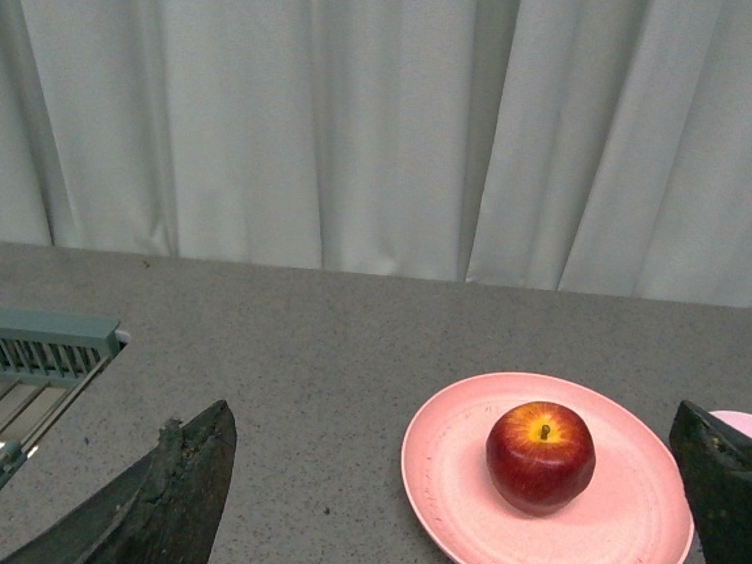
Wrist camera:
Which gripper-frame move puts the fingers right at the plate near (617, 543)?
Right: 154 millimetres, down: 272 millimetres and forward: 176 millimetres
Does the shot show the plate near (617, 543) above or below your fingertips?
Below
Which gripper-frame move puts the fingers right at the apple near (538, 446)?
Right: 91 millimetres, down: 199 millimetres and forward: 203 millimetres
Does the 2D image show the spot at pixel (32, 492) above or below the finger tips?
Below
